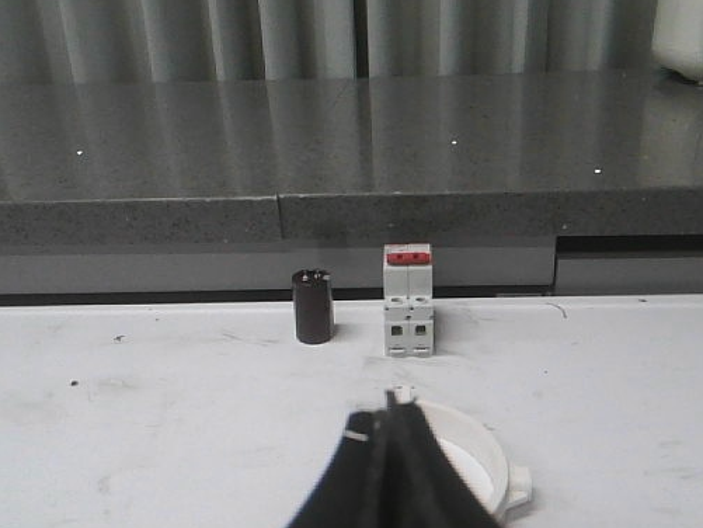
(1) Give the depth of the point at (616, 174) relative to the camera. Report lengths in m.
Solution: Roughly 0.574 meters
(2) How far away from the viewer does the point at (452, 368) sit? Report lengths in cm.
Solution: Roughly 48.8 centimeters
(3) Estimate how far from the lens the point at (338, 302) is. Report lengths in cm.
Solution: Roughly 59.1 centimeters
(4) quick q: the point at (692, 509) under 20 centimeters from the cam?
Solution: No
